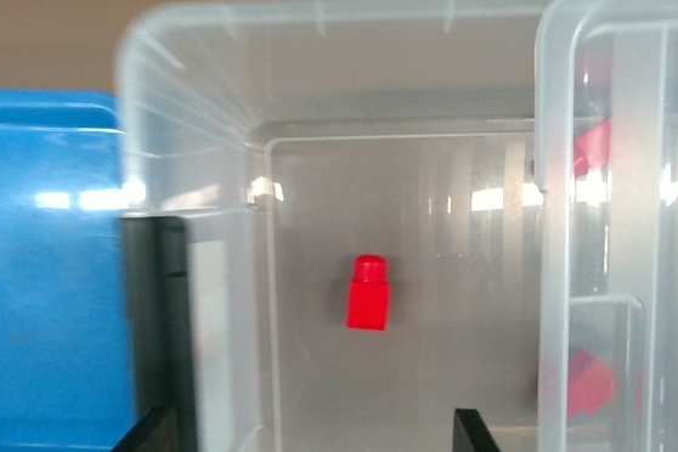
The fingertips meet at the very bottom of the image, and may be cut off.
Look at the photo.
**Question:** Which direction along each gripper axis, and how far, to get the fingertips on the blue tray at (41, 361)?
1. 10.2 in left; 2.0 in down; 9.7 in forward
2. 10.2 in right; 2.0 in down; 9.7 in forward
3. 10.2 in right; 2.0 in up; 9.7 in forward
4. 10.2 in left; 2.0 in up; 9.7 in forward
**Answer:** 1

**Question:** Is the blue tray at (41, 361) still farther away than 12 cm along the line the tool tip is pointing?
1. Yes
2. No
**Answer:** 1

